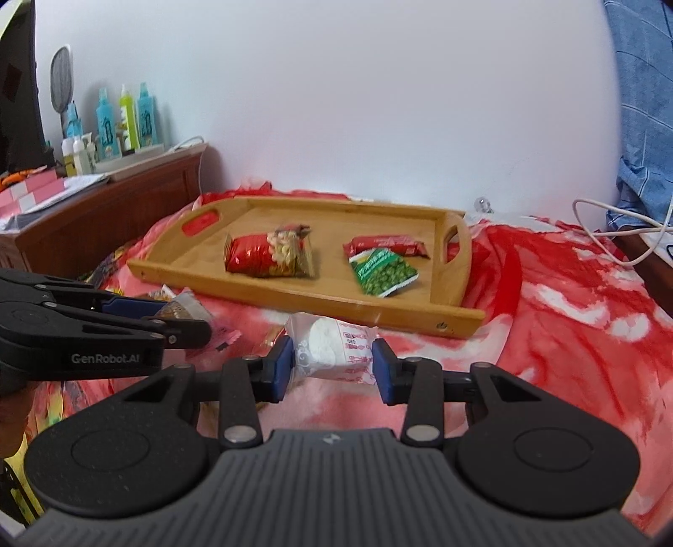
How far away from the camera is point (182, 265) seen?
338 mm

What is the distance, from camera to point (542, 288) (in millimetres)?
280

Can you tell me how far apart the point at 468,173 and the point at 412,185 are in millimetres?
119

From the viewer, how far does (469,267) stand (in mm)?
251

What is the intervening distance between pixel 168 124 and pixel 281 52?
38.9 cm

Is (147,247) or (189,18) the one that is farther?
(189,18)

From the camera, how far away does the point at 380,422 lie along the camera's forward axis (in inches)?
6.77

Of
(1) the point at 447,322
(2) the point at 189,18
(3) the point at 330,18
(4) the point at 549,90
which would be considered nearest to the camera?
(1) the point at 447,322

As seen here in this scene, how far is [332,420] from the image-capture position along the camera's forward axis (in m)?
0.175

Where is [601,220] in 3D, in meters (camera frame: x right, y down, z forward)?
(0.556, -0.101, 0.471)

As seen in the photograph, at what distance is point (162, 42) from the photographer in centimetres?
59.1

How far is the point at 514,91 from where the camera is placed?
0.447m

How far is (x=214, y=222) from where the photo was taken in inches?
17.25

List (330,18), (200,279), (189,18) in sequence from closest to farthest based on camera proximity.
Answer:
1. (200,279)
2. (330,18)
3. (189,18)

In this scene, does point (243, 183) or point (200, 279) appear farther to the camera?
point (243, 183)

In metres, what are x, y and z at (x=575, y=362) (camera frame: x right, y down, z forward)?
(0.189, 0.073, 0.185)

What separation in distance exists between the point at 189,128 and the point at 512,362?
844 millimetres

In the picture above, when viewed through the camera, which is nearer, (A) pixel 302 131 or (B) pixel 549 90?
(B) pixel 549 90

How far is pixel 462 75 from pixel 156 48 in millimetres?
790

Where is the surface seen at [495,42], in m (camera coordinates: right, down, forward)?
(0.299, -0.421, 0.412)

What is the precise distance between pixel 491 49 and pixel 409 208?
1.218ft

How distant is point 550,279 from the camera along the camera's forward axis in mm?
296

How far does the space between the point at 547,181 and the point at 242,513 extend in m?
0.675
